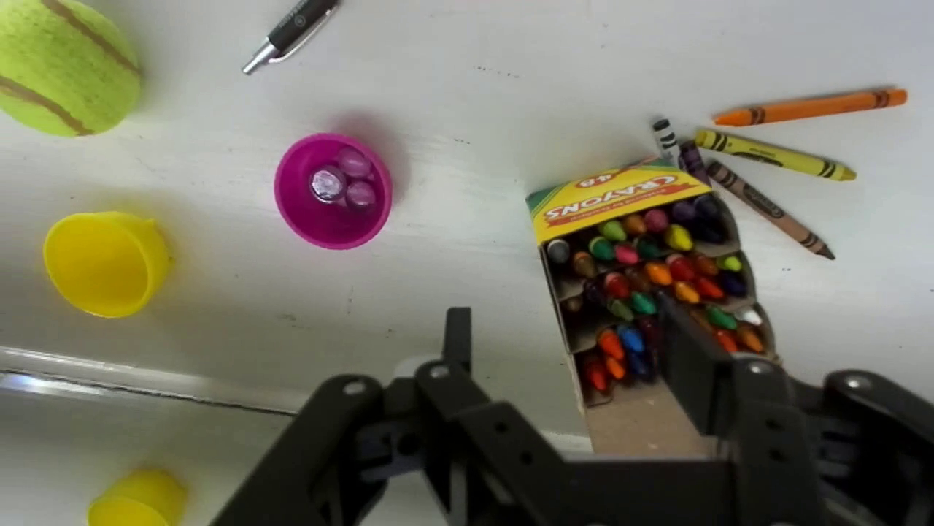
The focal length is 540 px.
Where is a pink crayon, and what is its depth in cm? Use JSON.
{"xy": [625, 253], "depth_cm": 20.6}
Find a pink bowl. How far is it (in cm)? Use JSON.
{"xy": [292, 200], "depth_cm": 28.0}
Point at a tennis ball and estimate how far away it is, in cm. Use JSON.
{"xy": [66, 70], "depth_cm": 23.2}
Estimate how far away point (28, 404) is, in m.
0.369
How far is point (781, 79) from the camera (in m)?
0.272
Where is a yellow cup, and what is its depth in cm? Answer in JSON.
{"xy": [105, 263], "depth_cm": 31.3}
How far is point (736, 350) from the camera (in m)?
0.194
